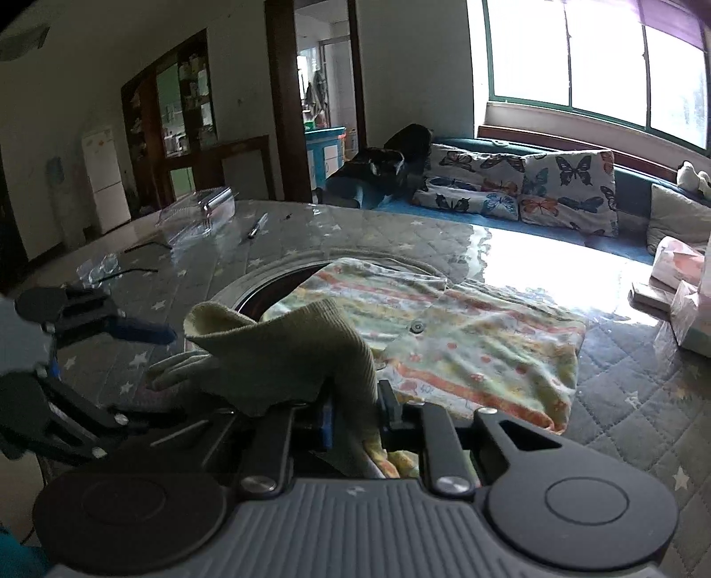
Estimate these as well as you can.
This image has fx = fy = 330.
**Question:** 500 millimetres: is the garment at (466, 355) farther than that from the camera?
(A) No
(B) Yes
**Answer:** A

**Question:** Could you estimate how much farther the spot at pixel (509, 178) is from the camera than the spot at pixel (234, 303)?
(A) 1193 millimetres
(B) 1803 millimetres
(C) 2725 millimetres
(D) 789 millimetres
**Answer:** A

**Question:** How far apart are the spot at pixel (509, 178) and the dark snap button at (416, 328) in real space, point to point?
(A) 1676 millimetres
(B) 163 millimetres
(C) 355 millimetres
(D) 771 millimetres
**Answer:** A

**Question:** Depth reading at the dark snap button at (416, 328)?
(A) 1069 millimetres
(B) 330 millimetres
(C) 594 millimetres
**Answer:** B

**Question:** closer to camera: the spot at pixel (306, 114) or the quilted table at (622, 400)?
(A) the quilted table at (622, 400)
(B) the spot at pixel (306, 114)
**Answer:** A

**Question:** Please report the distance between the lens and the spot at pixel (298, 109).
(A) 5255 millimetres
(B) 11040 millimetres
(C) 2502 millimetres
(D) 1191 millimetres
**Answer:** C

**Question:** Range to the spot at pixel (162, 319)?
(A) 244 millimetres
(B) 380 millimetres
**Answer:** B

